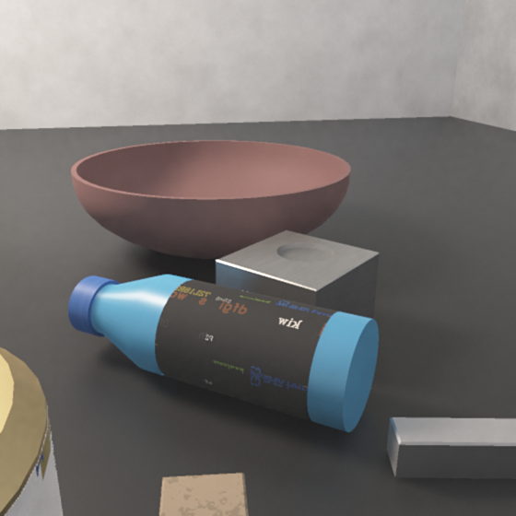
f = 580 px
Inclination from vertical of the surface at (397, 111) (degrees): 0
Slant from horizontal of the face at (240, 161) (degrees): 70
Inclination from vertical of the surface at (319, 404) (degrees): 8
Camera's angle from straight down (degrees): 69
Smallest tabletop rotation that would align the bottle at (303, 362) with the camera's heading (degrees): 63
